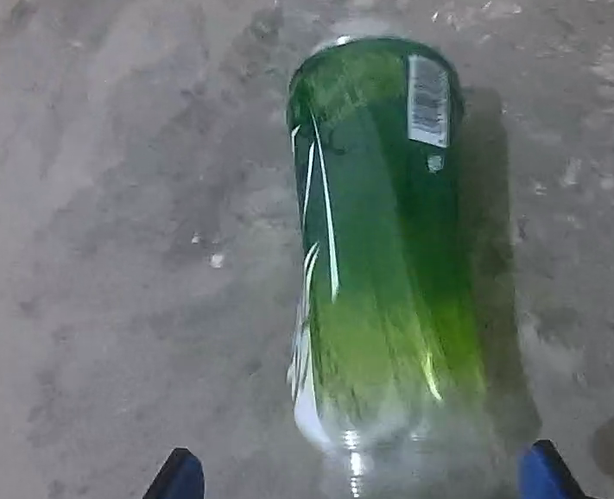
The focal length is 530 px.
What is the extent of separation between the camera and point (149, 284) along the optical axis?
10.14 inches

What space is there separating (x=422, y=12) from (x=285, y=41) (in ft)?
0.252

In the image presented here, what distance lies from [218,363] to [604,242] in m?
0.165

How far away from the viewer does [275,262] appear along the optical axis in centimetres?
23.1

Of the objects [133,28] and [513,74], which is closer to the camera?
[513,74]

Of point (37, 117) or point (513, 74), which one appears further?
point (37, 117)

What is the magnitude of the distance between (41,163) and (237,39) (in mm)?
165

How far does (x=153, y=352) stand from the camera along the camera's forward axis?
0.242 metres

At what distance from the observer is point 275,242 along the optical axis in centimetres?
23.5

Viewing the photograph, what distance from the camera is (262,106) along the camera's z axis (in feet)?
0.884

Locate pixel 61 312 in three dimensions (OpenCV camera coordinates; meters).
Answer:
(-0.141, 0.032, 0.281)

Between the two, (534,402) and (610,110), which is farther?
(610,110)

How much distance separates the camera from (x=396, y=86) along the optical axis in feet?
0.519

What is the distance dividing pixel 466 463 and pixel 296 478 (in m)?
0.066

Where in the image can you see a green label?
(389, 236)

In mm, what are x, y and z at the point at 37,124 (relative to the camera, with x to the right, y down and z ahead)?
(-208, -101, 367)

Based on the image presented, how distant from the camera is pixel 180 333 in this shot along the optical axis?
240mm

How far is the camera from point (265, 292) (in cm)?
22.8
